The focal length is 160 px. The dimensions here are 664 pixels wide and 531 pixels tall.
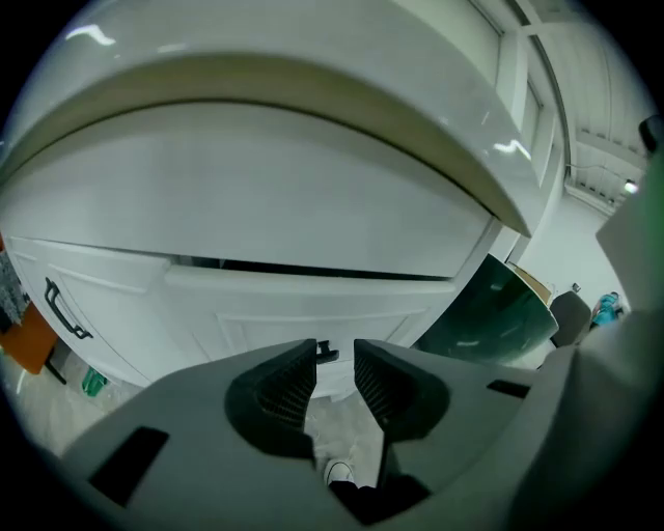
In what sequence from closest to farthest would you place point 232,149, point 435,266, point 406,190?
point 232,149 → point 406,190 → point 435,266

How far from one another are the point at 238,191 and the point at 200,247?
0.176 feet

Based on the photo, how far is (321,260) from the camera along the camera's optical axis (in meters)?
0.120

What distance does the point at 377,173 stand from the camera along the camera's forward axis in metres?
0.098

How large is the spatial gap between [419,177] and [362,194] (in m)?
0.049

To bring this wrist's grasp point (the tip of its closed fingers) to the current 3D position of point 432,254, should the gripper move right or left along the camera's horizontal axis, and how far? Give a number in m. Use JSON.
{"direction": "right", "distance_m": 0.092}

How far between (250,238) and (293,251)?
0.032m

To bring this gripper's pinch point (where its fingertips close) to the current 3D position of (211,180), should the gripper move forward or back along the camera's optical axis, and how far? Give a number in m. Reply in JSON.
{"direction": "back", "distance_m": 0.031}

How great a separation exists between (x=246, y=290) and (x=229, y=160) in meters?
0.094

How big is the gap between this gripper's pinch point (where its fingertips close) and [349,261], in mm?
57

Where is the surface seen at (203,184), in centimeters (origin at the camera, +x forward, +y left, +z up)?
(7.9, 8.5, 5.2)

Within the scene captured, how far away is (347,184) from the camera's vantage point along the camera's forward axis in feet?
0.322

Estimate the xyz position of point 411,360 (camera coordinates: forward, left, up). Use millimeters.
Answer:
(63, -37, -46)

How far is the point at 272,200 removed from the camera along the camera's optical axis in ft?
0.313

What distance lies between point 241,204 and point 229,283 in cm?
6.2

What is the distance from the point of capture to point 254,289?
0.115 meters

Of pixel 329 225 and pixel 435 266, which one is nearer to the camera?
pixel 329 225

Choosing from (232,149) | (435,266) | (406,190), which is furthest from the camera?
(435,266)

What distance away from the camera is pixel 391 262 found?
13.9cm

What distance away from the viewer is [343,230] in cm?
11.2

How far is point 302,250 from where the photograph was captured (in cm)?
11.4

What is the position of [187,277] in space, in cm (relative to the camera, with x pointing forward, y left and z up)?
(10.2, 12.1, -1.2)

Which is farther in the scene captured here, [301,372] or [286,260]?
[286,260]

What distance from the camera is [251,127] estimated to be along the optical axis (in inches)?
2.71

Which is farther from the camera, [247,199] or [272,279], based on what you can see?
[272,279]

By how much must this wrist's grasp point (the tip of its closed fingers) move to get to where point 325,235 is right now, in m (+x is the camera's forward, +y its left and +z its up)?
(0.001, 0.014, 0.073)
